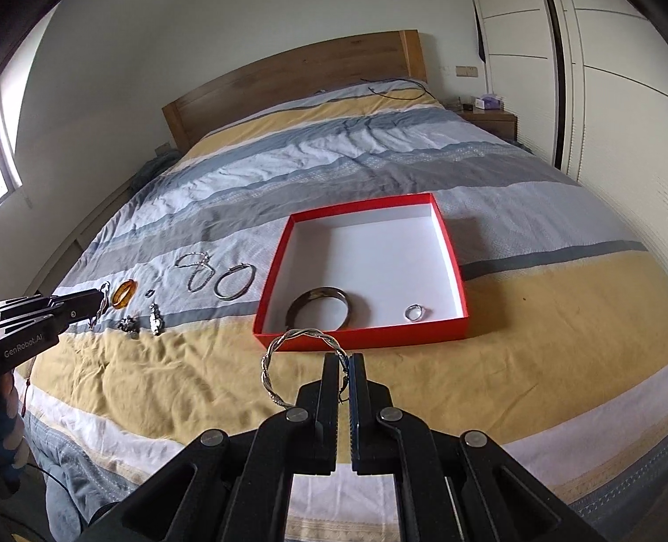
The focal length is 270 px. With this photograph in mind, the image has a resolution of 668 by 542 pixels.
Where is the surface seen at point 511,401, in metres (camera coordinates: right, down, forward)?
(0.144, 0.104, 0.168)

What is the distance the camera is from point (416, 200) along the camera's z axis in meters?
0.356

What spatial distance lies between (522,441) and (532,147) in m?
1.691

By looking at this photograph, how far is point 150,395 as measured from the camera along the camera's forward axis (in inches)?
10.02

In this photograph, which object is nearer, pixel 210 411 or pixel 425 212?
pixel 210 411

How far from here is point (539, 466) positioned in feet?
0.386

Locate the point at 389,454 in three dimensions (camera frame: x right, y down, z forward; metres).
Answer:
(0.014, 0.048, 0.059)

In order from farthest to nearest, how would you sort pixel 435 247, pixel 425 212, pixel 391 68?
1. pixel 391 68
2. pixel 425 212
3. pixel 435 247

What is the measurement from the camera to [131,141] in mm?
1605

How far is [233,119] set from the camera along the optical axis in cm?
162.0

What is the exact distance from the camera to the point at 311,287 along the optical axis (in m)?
0.331

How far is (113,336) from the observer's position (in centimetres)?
35.8

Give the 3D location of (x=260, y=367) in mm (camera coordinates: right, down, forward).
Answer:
(-76, 98, 260)

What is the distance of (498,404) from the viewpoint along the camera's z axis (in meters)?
0.171

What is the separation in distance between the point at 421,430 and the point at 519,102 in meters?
1.872

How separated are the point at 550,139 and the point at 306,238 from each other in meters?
1.469

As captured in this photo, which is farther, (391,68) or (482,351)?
(391,68)

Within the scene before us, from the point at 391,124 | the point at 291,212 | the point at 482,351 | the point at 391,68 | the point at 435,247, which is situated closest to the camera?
the point at 482,351

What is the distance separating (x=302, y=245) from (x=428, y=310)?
209 mm

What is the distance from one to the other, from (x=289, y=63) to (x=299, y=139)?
94.6 cm

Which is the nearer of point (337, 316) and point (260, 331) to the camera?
point (260, 331)

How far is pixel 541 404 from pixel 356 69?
6.204ft

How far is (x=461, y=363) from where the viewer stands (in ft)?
0.685
